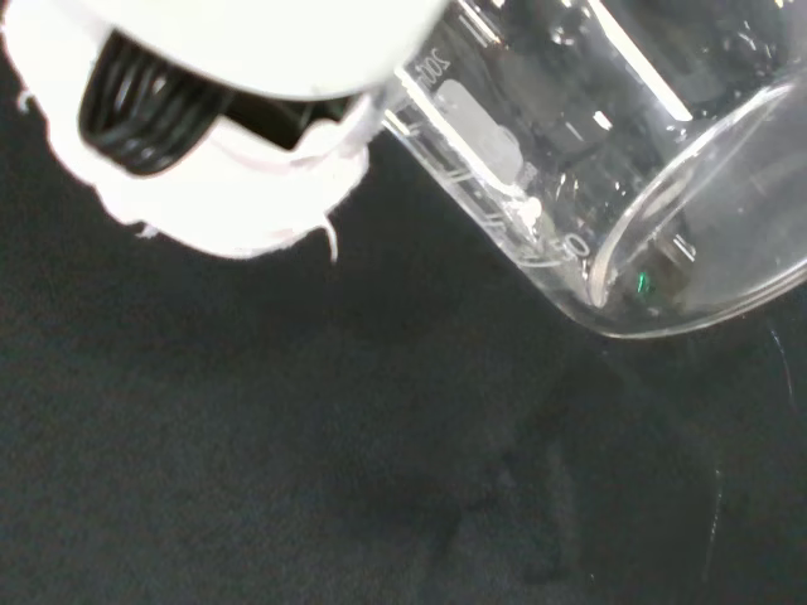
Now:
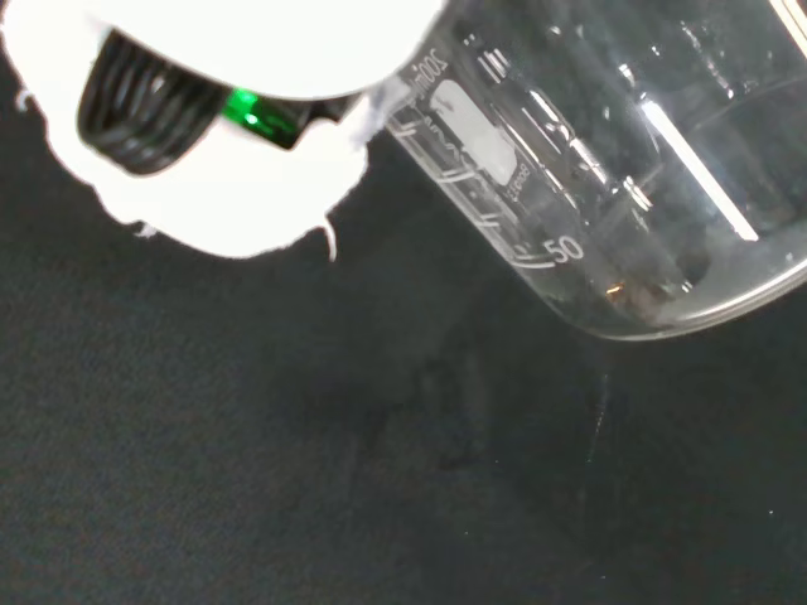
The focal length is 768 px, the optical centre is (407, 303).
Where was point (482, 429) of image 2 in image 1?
[572, 534]
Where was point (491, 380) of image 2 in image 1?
[578, 475]
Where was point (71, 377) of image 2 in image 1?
[113, 472]
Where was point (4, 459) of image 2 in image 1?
[39, 566]
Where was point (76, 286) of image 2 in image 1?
[121, 372]
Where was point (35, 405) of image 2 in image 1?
[74, 504]
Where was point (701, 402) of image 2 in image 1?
out of view
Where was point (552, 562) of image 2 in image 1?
out of view
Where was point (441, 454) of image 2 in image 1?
[525, 565]
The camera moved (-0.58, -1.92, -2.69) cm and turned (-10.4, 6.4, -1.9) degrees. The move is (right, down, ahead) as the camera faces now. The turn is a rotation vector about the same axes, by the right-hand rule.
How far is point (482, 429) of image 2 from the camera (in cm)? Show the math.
Match in image 1: (572, 534)
Lens distortion: small
Corrected for the turn = (572, 534) rotated by (10.4, -6.4, 1.9) degrees = (474, 389)
Parallax in y = 389 − 429 = -40 px
Pixels from centre = 389 − 303 = 86 px
Depth = (focal length × move down − pixels from centre × move ahead) ÷ parallax = (768 × (-1.92) − 86 × (-2.69)) ÷ (-40) = (-1474.56 − (-231.34)) ÷ (-40) = -1243.22 ÷ (-40) = 31.1 cm
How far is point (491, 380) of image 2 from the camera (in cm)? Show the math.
Match in image 1: (578, 475)
Lens distortion: small
Corrected for the turn = (578, 475) rotated by (10.4, -6.4, 1.9) degrees = (483, 335)
Parallax in y = 335 − 380 = -45 px
Pixels from centre = 335 − 303 = 32 px
Depth = (focal length × move down − pixels from centre × move ahead) ÷ parallax = (768 × (-1.92) − 32 × (-2.69)) ÷ (-45) = (-1474.56 − (-86.08)) ÷ (-45) = -1388.48 ÷ (-45) = 30.9 cm
